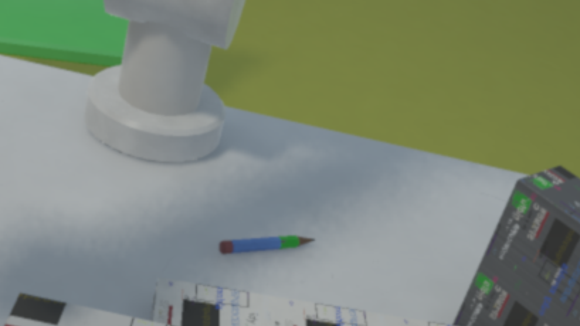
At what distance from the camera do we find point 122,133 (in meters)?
0.836

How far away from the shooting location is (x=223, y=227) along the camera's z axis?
791mm

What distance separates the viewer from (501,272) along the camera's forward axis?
2.253 ft

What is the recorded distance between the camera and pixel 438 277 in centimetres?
80.7

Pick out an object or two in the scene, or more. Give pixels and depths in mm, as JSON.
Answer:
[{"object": "pencil", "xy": [261, 244], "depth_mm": 769}]

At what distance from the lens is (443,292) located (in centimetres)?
78.9

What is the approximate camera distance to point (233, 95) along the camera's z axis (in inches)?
102.78

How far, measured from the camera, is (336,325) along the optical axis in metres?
0.679

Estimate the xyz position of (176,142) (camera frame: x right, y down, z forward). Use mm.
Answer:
(-99, -18, 841)

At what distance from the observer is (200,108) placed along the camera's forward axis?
2.894 ft

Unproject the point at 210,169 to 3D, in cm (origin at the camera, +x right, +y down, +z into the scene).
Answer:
(-7.2, 0.6, 86.4)
